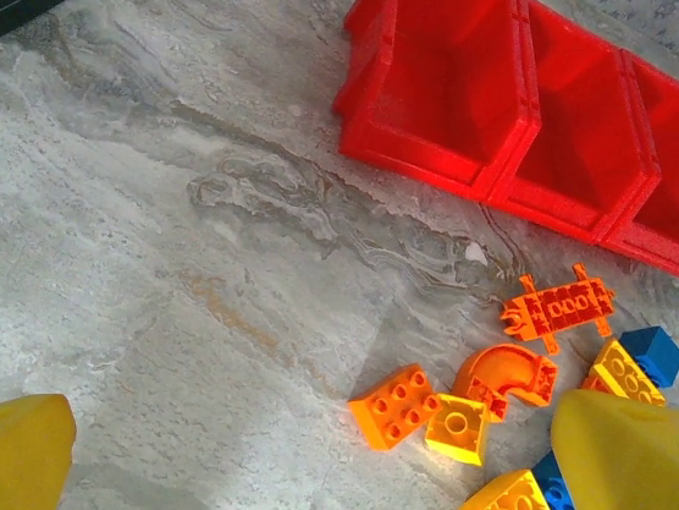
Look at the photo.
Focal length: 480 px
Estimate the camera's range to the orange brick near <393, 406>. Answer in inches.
11.1 in

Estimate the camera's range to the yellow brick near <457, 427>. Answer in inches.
11.7 in

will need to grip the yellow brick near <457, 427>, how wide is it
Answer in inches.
1.3 in

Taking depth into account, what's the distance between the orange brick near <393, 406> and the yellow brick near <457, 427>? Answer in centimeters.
4.9 cm

